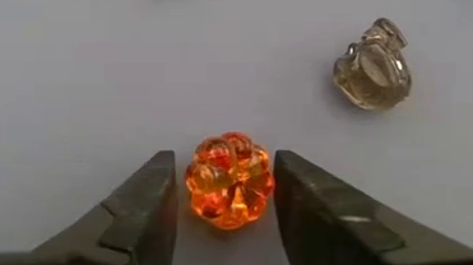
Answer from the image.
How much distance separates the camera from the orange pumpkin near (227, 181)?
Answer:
10.0 cm.
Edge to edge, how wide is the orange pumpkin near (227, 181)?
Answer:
2.1 cm.
